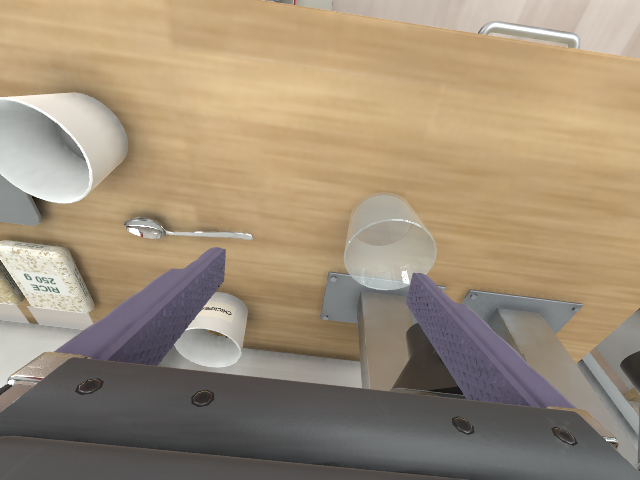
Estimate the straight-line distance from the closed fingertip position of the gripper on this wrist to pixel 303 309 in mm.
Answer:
363

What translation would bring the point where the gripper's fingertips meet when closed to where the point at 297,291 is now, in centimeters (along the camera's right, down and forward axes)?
(-3.9, 6.6, 31.9)

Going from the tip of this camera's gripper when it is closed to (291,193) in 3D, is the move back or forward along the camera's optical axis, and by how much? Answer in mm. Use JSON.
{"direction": "forward", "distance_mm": 206}

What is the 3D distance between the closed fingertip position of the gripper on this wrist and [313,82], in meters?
0.237

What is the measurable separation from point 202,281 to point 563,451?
6.04 inches

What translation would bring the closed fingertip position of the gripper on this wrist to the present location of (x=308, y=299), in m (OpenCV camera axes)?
(-0.020, 0.082, 0.330)

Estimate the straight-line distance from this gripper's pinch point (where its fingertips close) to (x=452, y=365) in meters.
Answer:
0.098

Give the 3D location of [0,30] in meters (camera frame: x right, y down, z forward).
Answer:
(-0.341, -0.224, 0.317)

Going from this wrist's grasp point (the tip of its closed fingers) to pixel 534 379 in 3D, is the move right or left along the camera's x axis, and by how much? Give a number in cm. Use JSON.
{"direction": "right", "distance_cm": 7.7}

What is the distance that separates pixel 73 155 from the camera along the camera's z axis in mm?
389

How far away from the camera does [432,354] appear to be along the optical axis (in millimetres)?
256

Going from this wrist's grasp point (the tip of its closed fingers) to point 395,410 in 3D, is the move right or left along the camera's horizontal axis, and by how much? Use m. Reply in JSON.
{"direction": "right", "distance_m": 0.019}

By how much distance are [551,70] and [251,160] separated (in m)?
0.351

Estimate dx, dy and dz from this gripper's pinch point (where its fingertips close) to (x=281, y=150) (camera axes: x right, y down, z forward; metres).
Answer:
(-0.048, -0.140, 0.171)

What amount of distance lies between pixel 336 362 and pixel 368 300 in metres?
0.217

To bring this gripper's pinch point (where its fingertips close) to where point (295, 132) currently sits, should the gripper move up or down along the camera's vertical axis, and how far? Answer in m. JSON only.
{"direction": "up", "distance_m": 0.158}

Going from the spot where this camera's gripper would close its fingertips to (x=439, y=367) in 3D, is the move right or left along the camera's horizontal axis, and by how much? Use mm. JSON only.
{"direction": "right", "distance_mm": 94}

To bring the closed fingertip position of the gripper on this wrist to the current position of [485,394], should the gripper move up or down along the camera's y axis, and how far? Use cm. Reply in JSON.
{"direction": "down", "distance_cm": 3.3}

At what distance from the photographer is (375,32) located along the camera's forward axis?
0.989 feet

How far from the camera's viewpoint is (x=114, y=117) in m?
0.360
